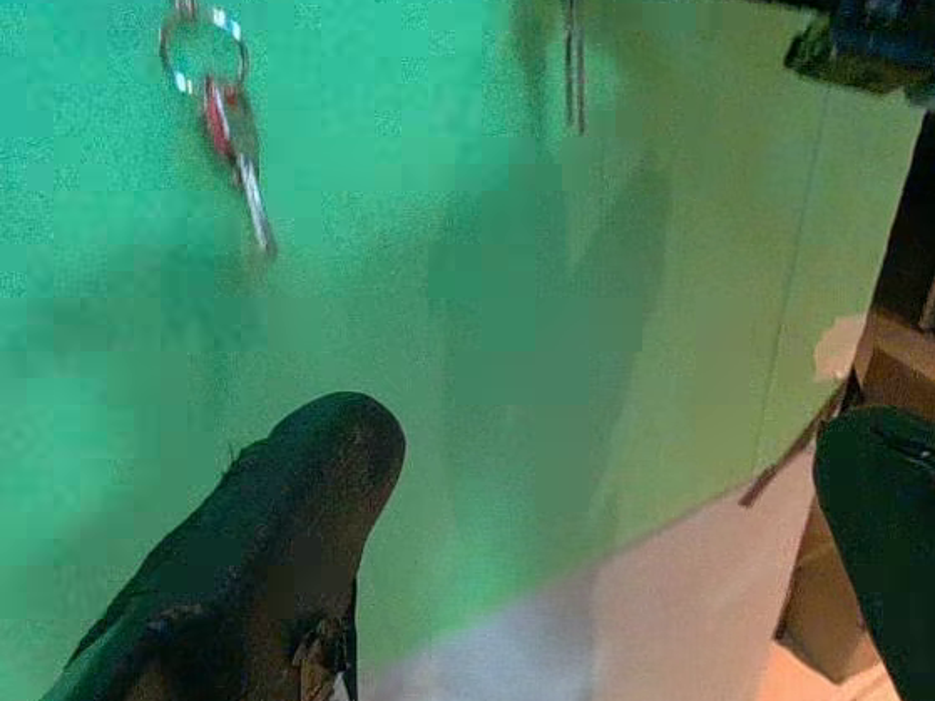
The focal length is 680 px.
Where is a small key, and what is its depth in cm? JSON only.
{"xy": [228, 111], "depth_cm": 17.7}
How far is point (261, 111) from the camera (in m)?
0.183
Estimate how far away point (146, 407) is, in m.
0.208
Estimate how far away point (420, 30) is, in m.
0.196
